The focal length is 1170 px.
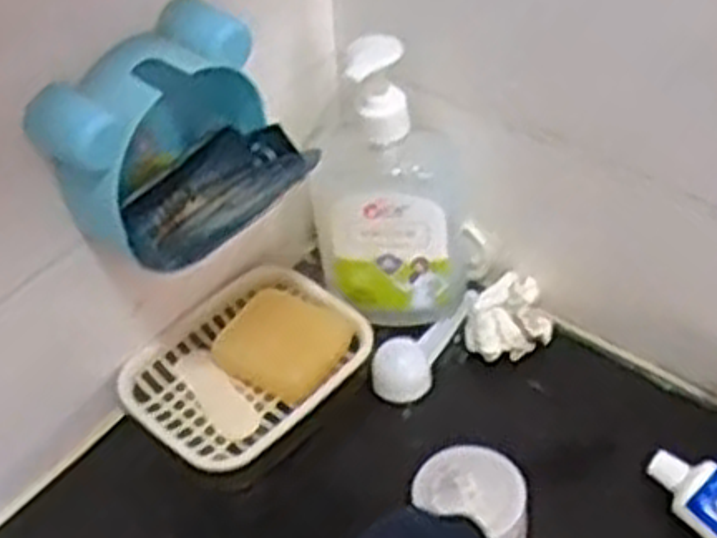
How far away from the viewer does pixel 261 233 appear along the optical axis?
725mm

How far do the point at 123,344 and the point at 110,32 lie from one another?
0.579ft

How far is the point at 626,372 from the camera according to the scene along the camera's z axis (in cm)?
71.0

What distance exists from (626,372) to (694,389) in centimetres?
4.2

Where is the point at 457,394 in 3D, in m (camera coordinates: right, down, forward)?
(0.060, 0.076, 0.709)

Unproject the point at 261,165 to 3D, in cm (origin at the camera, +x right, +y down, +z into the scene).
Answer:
(-5.3, -5.6, 63.8)

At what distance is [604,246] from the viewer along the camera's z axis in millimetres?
680

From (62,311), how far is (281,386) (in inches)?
5.20

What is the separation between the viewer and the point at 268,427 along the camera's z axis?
676 mm

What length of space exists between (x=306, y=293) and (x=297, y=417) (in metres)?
0.085

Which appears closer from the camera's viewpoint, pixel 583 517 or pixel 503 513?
pixel 503 513

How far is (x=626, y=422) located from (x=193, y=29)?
33.6cm

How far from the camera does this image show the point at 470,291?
75.6cm

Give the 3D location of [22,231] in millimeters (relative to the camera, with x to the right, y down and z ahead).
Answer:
(-183, -20, 644)

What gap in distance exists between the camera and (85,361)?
66.9 centimetres

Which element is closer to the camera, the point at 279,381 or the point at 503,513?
the point at 503,513

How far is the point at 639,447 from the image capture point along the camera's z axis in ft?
2.228

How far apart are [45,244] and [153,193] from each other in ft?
0.241

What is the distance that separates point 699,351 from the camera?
676 millimetres

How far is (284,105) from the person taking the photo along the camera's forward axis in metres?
0.722

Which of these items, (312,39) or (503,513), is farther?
(312,39)
